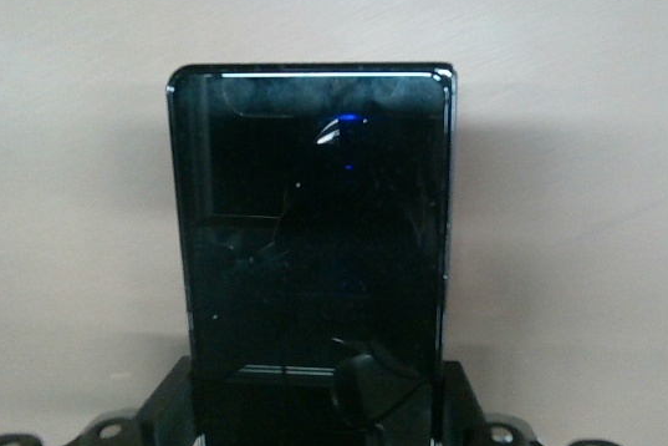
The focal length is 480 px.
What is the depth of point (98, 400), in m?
0.18
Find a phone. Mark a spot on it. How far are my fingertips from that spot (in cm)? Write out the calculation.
Where the fingertips would meet: at (324, 378), depth: about 16.4 cm
Phone: at (312, 168), depth: about 11.5 cm
Forward = object depth - fingertip depth = 11.5 - 16.4 = -4.9 cm
Right of the fingertips: about 0.0 cm
Down from the fingertips: about -6.8 cm
Distance = sqrt(forward^2 + right^2 + down^2) = sqrt((-4.9)^2 + 0.0^2 + (-6.8)^2) = 8.4 cm
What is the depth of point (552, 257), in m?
0.15
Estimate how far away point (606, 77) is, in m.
0.14
